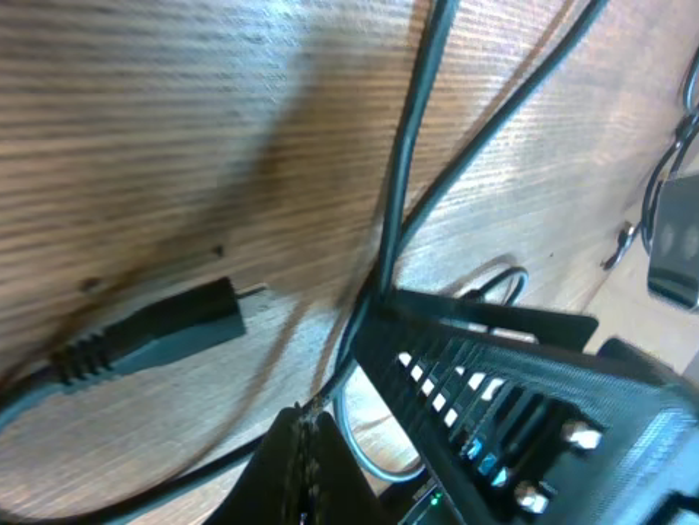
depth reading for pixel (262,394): 169 millimeters.
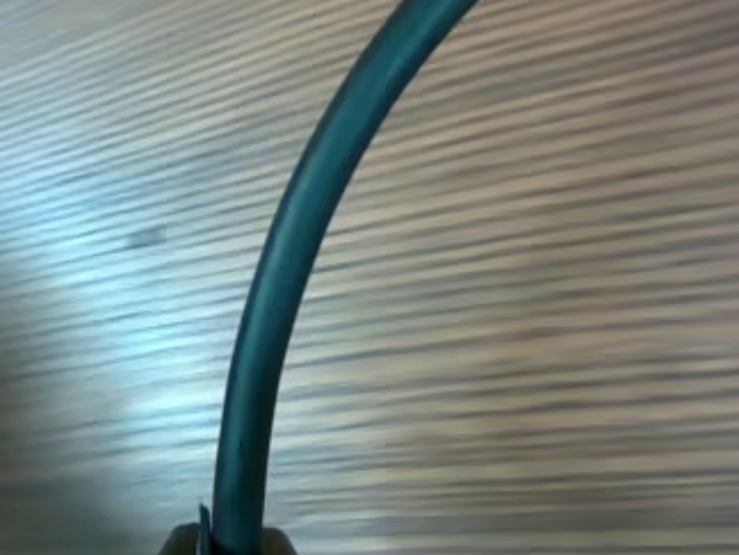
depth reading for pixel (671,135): 120 millimeters.
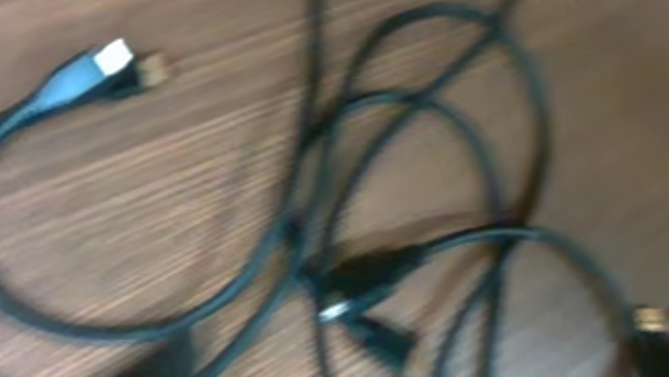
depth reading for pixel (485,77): 330 millimeters.
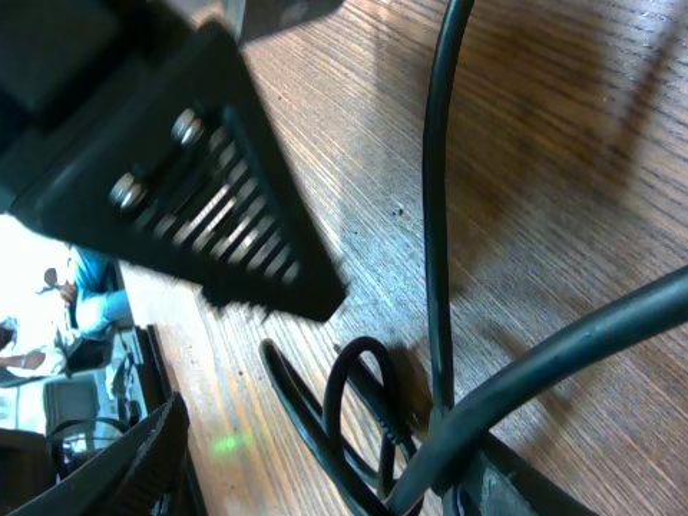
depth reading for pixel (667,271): 117 millimeters.
